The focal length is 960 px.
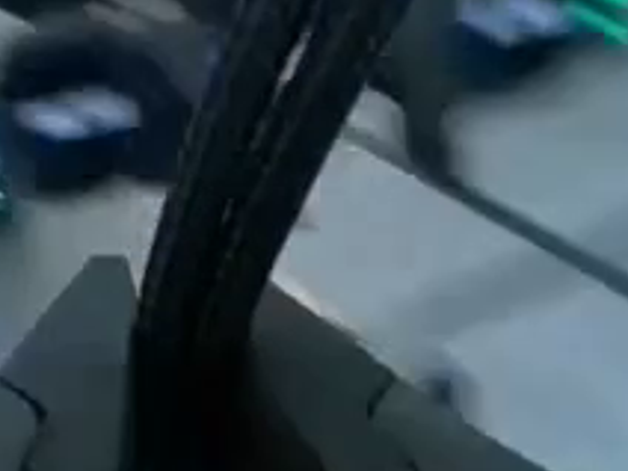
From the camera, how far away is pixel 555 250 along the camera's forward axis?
2686mm

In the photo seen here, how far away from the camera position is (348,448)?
0.070m

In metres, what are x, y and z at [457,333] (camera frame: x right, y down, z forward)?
(0.309, 0.218, 2.385)

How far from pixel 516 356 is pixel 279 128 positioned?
7.511 feet

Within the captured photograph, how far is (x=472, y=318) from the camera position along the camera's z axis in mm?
2428

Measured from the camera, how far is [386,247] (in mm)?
2675

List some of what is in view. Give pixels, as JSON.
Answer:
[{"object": "glossy black cable", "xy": [324, 51]}]

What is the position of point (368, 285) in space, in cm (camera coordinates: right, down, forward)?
(12.1, 12.2, 253.8)

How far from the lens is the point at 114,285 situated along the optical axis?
9.5 centimetres

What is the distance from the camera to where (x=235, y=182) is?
0.079 meters

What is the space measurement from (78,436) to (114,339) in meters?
0.018

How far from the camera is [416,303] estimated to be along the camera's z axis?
2.485m

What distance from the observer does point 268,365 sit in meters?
0.082

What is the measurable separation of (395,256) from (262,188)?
2.580 metres

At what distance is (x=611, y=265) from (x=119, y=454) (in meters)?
2.634
